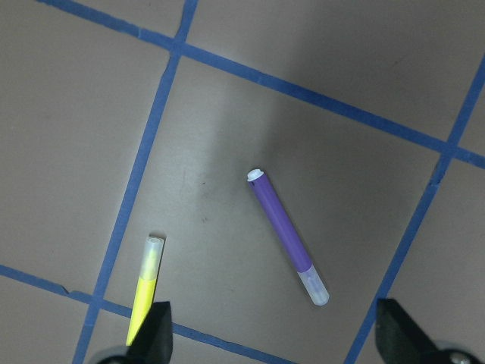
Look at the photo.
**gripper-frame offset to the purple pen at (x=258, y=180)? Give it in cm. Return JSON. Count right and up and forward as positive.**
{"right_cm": -0.2, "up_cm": 4.5, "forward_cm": 13.4}

